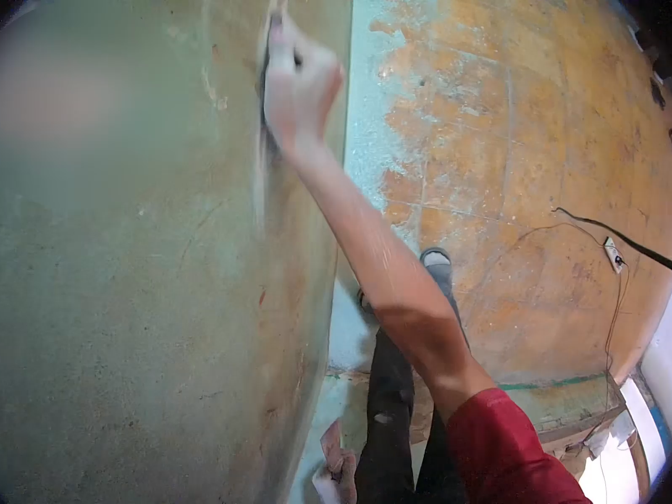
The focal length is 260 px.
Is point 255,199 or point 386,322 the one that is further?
point 386,322

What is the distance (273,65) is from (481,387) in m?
0.333

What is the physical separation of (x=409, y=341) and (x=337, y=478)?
274 millimetres

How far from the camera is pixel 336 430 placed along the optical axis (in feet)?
0.972

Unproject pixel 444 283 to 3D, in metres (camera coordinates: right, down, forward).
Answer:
(0.368, 0.104, 0.818)

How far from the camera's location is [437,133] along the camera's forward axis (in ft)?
2.464

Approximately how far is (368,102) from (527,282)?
3.131 ft

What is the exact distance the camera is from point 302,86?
17.8 centimetres

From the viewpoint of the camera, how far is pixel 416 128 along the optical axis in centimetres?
75.9

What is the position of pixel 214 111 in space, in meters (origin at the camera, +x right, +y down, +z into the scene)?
(-0.075, -0.091, 0.133)

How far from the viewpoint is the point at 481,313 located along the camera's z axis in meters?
0.948

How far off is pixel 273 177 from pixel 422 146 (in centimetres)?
69.2

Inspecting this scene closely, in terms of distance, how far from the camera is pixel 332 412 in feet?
2.909

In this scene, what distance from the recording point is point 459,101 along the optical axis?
696 mm

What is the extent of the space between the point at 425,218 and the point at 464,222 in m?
0.151

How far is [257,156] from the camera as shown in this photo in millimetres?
209

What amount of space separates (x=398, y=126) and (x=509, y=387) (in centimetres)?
137.8

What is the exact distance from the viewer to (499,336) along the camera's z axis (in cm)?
97.5

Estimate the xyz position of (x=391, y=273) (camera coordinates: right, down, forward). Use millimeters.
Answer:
(51, 20, 233)
